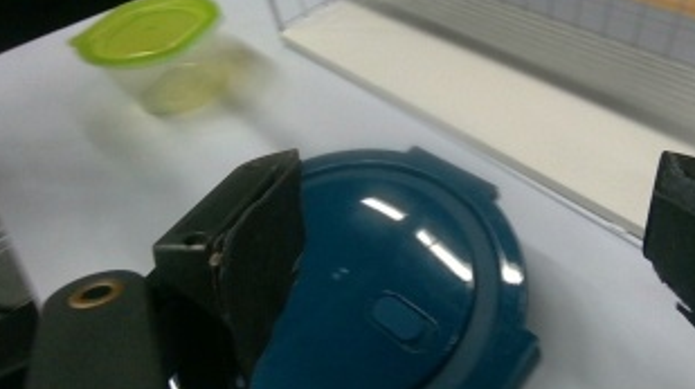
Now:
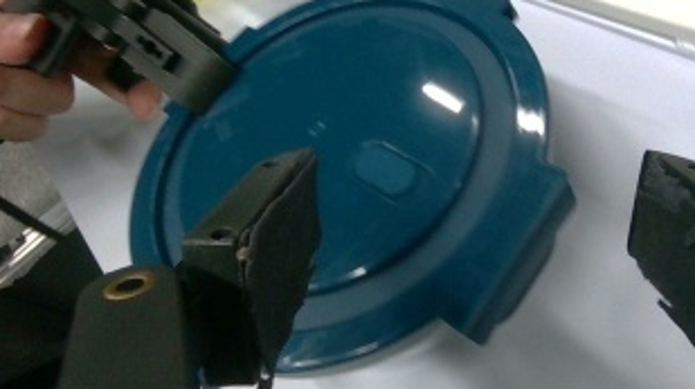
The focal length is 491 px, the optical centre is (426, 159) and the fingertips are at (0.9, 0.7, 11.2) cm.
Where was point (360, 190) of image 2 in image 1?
[375, 331]
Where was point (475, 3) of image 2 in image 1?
[471, 185]
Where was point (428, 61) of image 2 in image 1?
[433, 228]
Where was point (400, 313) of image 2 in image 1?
out of view
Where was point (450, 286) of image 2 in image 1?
out of view
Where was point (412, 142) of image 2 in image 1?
[421, 297]
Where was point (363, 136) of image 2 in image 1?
[380, 285]
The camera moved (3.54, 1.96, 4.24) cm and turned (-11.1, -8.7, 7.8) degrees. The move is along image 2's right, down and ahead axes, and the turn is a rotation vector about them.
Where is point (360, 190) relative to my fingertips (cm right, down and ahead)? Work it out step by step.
In image 1: (375, 331)
Lens distortion: small
Corrected for the turn = (375, 331) rotated by (11.1, 8.7, -7.8) degrees = (467, 230)
Shift in x = 467 - 360 = 107 px
Pixels from centre = 467 - 426 = 41 px
Depth = (focal length * move right - pixels from centre * move ahead) / shift = (491 * 3.54 - 41 * 4.24) / 107 = (1738.14 - 173.84) / 107 = 1564.3 / 107 = 14.6 cm
Right of the camera = (x - centre x) * depth / focal length = (360 - 426) * 14.6 / 491 = -2.0 cm
Down from the camera = (y - centre y) * depth / focal length = (190 - 159) * 14.6 / 491 = 0.9 cm
From the fingertips = (right, down, depth) - fingertips = (-2.0, 0.9, 14.6) - (0.9, 0.7, 11.2) = (-2.9, 0.2, 3.4) cm
Would closing now pinch that exact spot? no
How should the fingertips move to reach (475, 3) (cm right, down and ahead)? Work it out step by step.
In image 1: (471, 185)
Lens distortion: small
Corrected for the turn = (471, 185) rotated by (11.1, 8.7, -7.8) degrees = (545, 77)
Shift in y = 77 - 3 = 74 px
Pixels from centre = 77 - 159 = -82 px
Depth = (focal length * move down - pixels from centre * move ahead) / shift = (491 * 1.96 - (-82) * 4.24) / 74 = (962.36 - (-347.68)) / 74 = 1310.04 / 74 = 17.7 cm
Right of the camera = (x - centre x) * depth / focal length = (475 - 426) * 17.7 / 491 = 1.8 cm
Down from the camera = (y - centre y) * depth / focal length = (3 - 159) * 17.7 / 491 = -5.6 cm
From the fingertips = (right, down, depth) - fingertips = (1.8, -5.6, 17.7) - (0.9, 0.7, 11.2) = (0.9, -6.3, 6.5) cm
Would closing now pinch that exact spot? no
